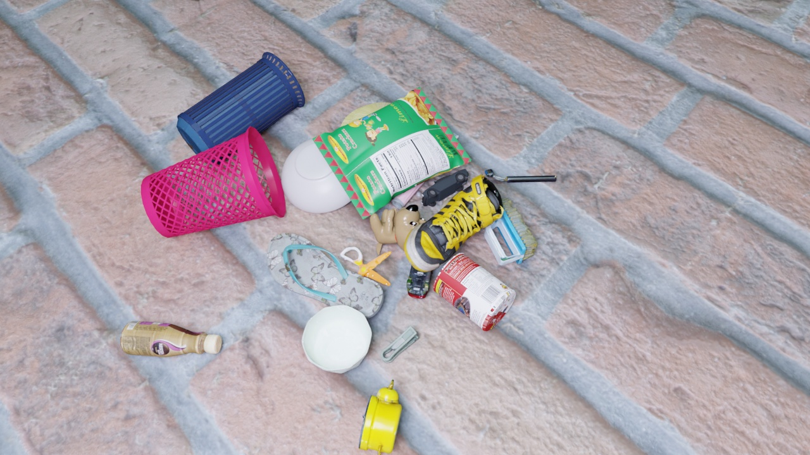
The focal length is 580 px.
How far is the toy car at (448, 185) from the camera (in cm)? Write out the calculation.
Opposite edges: (422, 200), (469, 174)
True size across the view ≈ 10.8 cm
Apparent size = √((469 - 422)² + (200 - 174)²) = 54 px
Distance = focal length · true size / apparent size = 580 · 10.8 / 54 = 116.0 cm
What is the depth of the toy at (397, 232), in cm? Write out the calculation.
Opposite edges: (373, 231), (424, 221)
True size across the view ≈ 9.8 cm
Apparent size = √((424 - 373)² + (231 - 221)²) = 52 px
Distance = focal length · true size / apparent size = 580 · 9.8 / 52 = 109.3 cm
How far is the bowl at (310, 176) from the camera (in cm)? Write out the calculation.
Opposite edges: (294, 148), (333, 210)
True size across the view ≈ 15.0 cm
Apparent size = √((333 - 294)² + (210 - 148)²) = 73 px
Distance = focal length · true size / apparent size = 580 · 15.0 / 73 = 119.2 cm
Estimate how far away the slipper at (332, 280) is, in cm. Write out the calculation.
Opposite edges: (268, 248), (380, 307)
True size across the view ≈ 23.2 cm
Apparent size = √((380 - 268)² + (307 - 248)²) = 127 px
Distance = focal length · true size / apparent size = 580 · 23.2 / 127 = 106.0 cm
